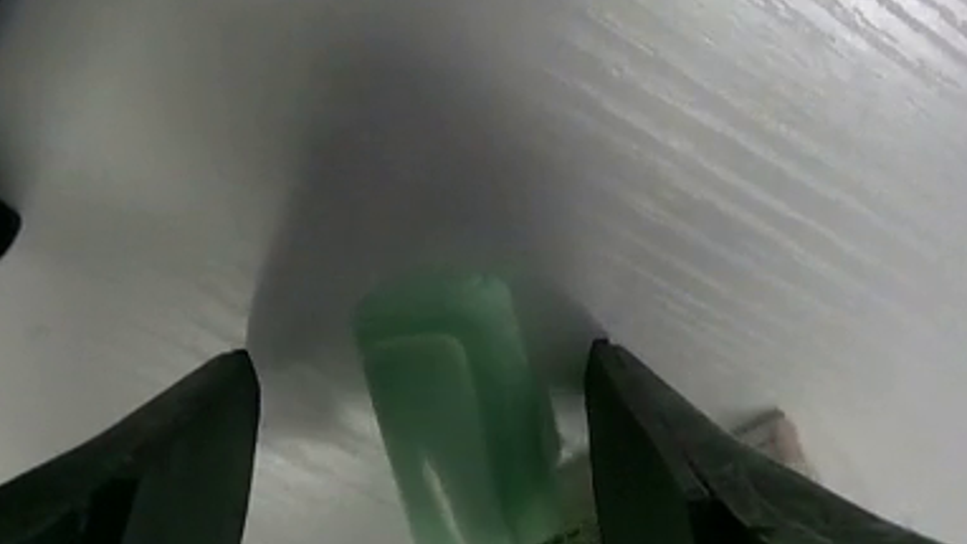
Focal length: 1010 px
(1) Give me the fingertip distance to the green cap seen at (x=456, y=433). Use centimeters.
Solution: 1.2cm from the fingertips.
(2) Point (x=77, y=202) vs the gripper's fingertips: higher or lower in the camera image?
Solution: In the camera image, point (x=77, y=202) appears higher than the gripper's fingertips.
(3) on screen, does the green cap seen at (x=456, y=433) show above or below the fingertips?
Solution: The green cap seen at (x=456, y=433) appears below the fingertips in the photo.
